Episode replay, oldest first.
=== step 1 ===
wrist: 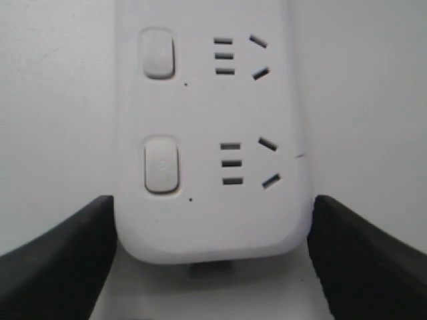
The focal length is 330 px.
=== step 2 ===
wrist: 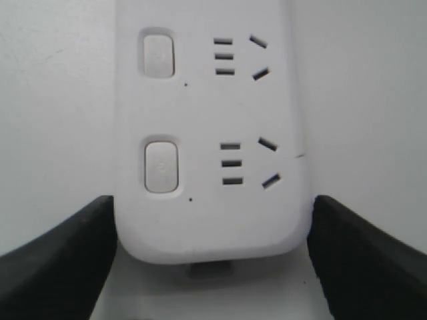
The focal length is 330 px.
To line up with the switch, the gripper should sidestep left.
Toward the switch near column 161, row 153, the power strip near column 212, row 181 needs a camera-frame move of 18 mm to the left, 10 mm up and 0 mm forward.
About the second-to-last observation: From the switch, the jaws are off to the right as seen in the photo.
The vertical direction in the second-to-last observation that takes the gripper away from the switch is down.
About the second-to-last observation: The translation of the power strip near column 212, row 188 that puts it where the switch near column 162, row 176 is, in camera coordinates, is 17 mm to the left, 4 mm up and 2 mm back.
